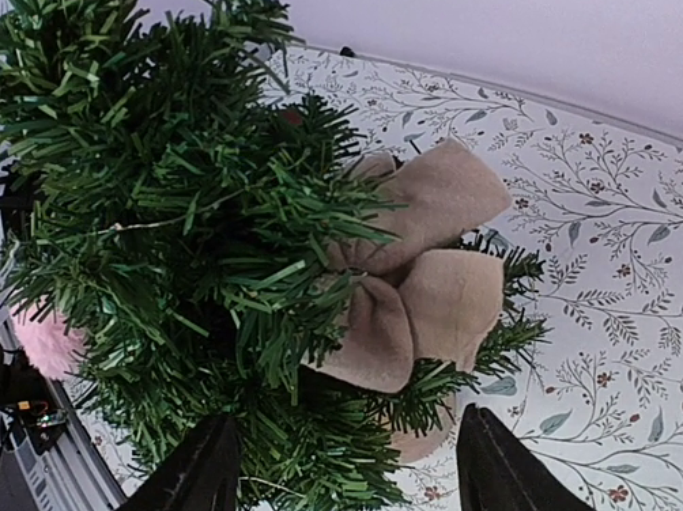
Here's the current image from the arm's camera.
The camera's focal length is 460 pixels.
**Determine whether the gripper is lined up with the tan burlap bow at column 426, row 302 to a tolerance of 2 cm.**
no

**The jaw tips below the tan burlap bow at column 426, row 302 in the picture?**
yes

